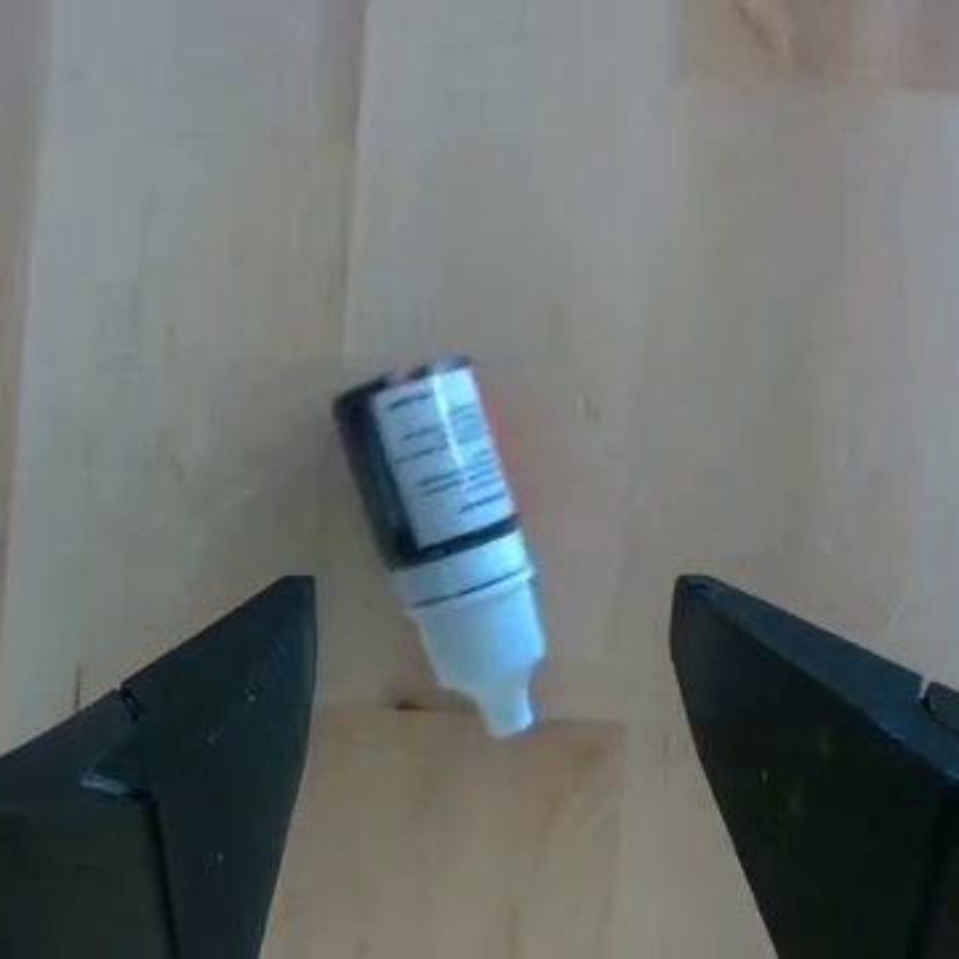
1. For a straight-on approach to the small bottle at 411,416, what lateral and vertical repositioning does the gripper need first?
Left 1.3 centimetres, then up 2.5 centimetres.
2. By how much should the gripper move forward to bring its tips level with the small bottle at 411,416?
Roughly 0.6 centimetres.
